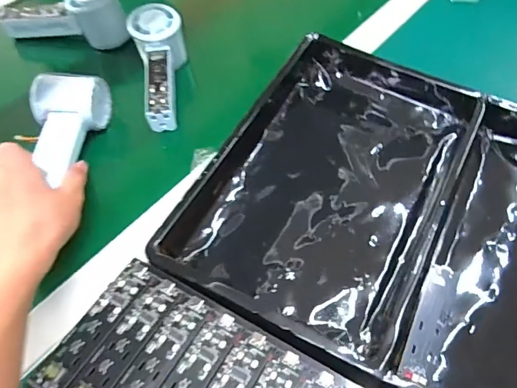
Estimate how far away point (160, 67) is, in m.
0.466
